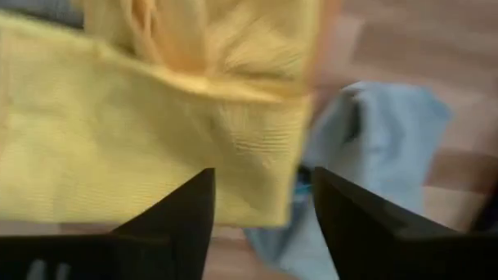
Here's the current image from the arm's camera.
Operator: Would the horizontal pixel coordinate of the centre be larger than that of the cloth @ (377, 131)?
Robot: No
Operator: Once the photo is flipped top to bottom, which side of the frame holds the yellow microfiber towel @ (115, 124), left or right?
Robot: Left
